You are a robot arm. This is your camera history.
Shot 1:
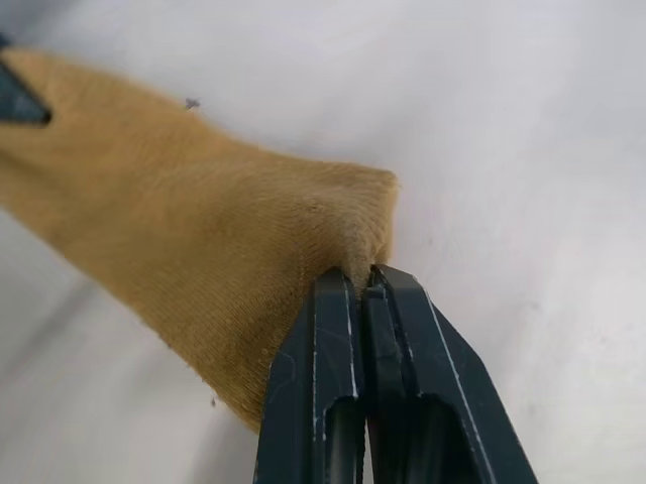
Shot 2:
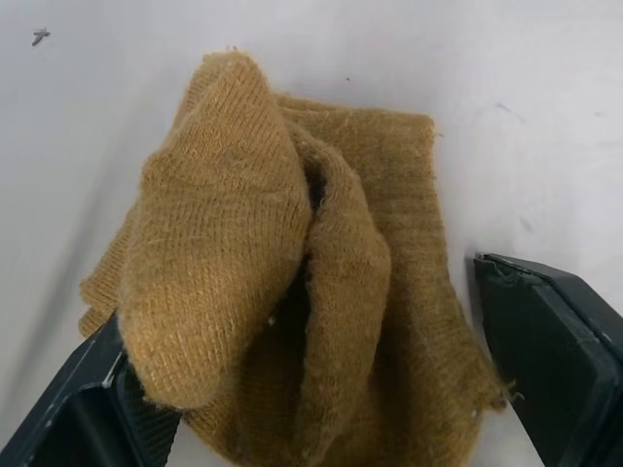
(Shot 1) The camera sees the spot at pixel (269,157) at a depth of 0.145 meters.
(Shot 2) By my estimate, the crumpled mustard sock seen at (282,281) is 0.070 meters from the camera.
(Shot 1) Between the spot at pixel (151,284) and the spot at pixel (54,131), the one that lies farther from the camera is the spot at pixel (54,131).
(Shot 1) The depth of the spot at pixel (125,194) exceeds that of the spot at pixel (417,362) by 0.075 meters.
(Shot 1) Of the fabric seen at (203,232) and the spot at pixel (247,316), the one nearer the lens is the spot at pixel (247,316).
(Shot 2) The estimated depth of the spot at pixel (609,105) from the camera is 0.113 meters.
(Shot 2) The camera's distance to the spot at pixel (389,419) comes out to 0.079 meters.
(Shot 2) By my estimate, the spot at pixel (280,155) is 0.077 meters from the camera.
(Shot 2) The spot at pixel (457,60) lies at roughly 0.125 meters from the camera.
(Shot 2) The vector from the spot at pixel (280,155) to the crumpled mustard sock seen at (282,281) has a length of 0.026 meters.
